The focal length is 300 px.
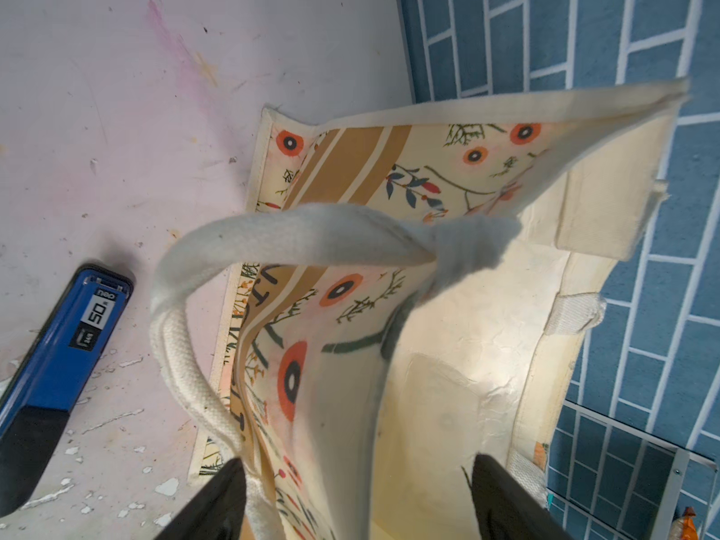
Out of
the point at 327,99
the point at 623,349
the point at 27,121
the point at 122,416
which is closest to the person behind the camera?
the point at 27,121

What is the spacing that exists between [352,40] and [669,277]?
0.418 m

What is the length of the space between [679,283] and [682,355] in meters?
0.094

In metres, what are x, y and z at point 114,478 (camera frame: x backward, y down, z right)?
(-0.266, 0.178, -0.223)

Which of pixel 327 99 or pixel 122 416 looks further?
pixel 327 99

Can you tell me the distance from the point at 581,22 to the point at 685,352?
34.9 centimetres

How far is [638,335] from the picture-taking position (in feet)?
1.209

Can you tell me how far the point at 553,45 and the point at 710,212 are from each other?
20.3 centimetres

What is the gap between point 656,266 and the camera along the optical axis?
32.3 centimetres

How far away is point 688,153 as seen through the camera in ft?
0.879

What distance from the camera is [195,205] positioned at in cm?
27.2

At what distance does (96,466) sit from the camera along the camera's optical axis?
0.255 metres

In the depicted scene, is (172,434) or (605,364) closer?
(172,434)

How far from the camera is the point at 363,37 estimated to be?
0.351 metres

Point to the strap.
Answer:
[293,239]

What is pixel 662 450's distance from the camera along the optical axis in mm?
414

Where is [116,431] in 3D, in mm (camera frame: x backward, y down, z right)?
(-260, 133, -215)

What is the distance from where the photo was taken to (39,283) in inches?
8.47
